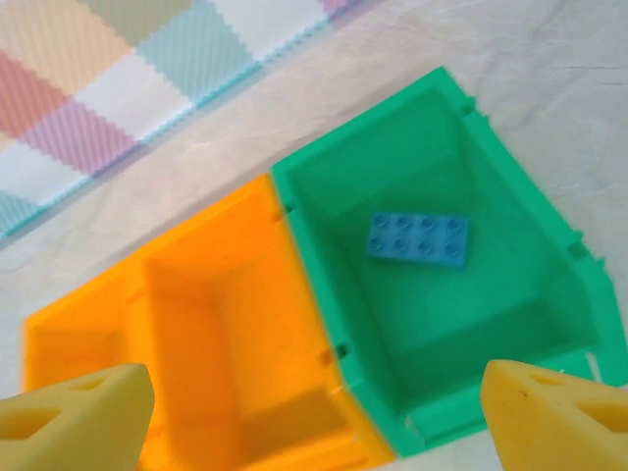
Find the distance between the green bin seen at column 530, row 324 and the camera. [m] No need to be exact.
Looks like 0.23 m.
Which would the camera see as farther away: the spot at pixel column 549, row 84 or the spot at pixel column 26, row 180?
Farther: the spot at pixel column 26, row 180
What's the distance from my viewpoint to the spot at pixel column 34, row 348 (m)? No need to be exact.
Roughly 0.30 m from the viewpoint.
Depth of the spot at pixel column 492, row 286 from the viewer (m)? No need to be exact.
The camera is 0.24 m from the spot at pixel column 492, row 286.
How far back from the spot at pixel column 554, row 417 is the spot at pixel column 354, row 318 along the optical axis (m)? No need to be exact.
By about 0.15 m.
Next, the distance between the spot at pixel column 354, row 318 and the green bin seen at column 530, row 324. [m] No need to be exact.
Estimated: 0.11 m.
